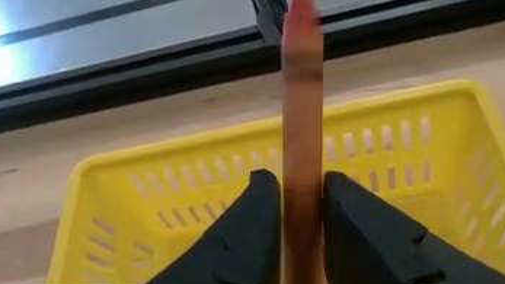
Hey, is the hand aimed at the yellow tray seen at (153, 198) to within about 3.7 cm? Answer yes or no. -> no
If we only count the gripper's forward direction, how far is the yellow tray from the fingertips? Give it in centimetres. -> 7.2 cm
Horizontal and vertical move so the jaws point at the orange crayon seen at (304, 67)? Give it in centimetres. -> 0.2 cm left, 3.2 cm up
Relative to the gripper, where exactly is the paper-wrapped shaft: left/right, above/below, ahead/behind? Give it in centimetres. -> 0.3 cm left, 1.4 cm up, 1.2 cm back
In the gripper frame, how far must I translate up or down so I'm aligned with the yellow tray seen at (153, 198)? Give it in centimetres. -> 4.6 cm down
